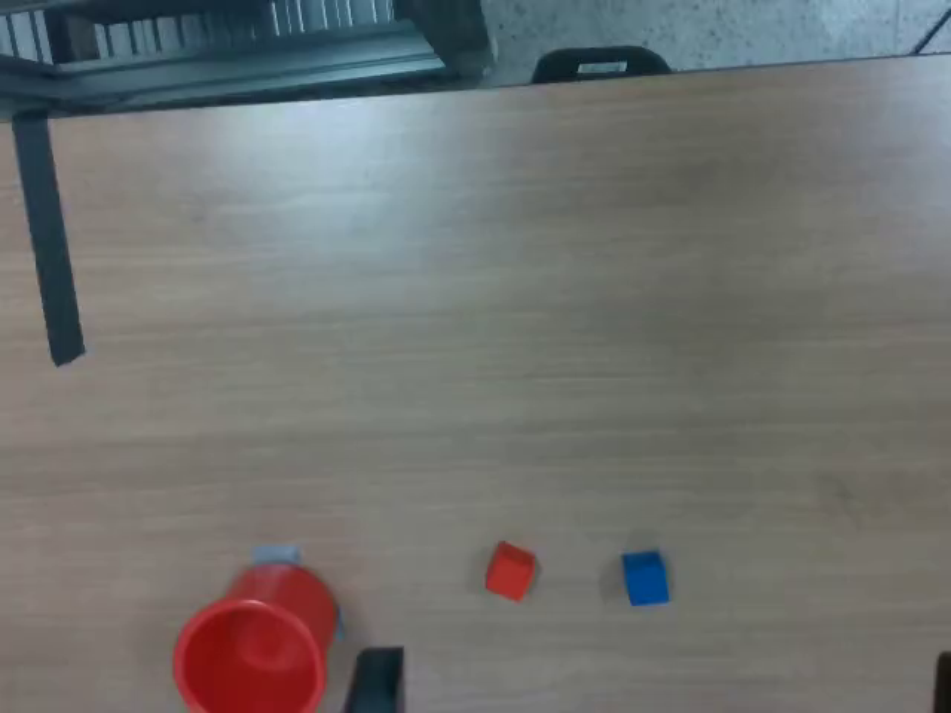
<question>Looking at the gripper camera image, is the small red cube at (510, 575) narrower than 3in?
a) Yes
b) No</question>
<answer>a)</answer>
<question>In terms of the image's left and right, which way does the red cup go to reach the small red cube at (510, 575)?
a) left
b) right</question>
<answer>b)</answer>
